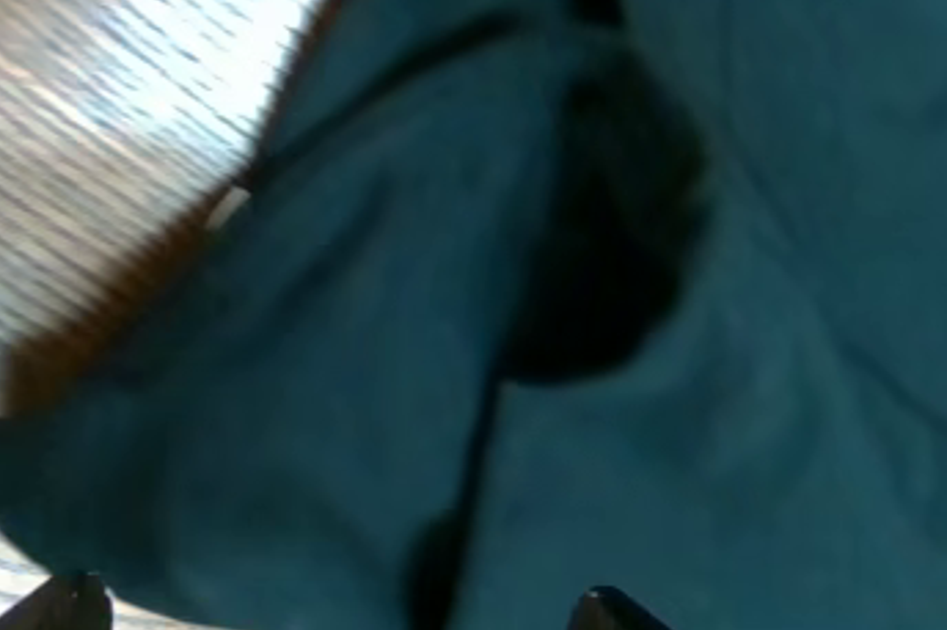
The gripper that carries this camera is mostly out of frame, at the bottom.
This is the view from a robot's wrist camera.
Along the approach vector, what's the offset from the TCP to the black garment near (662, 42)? 10.2 centimetres
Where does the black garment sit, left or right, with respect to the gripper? right
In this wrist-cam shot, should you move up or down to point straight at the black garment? up
